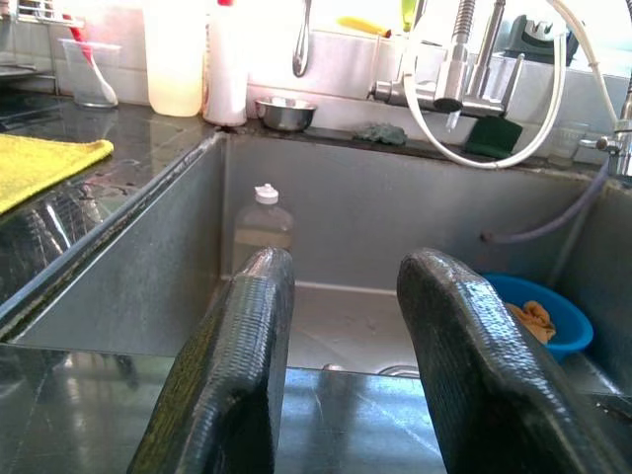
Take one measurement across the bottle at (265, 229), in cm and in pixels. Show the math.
Real span ≈ 7.2 cm
Edge pixels: (235, 227), (291, 231)
Span in pixels = √((291 − 235)² + (231 − 227)²) = 56 px
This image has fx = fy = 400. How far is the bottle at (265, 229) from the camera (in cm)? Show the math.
Depth = focal length × real span ÷ span in pixels = 400 × 7.2 ÷ 56 = 51.4 cm
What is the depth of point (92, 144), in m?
0.331
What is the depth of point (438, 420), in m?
0.074
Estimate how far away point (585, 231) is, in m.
0.556
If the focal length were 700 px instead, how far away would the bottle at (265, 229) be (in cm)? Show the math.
Depth = focal length × real span ÷ span in pixels = 700 × 7.2 ÷ 56 = 90.0 cm
